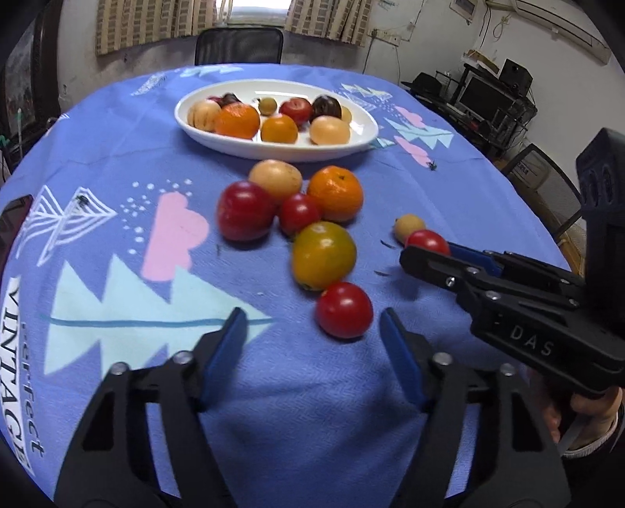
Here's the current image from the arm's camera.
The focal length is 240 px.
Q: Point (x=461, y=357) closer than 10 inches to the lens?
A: Yep.
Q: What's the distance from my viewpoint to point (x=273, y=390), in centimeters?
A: 10 centimeters.
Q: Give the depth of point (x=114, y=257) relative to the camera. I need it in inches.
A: 5 inches.
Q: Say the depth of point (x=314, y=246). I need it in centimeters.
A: 13 centimeters.
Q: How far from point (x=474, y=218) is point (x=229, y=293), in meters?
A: 0.28 meters.
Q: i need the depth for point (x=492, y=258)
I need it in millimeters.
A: 122 millimeters.
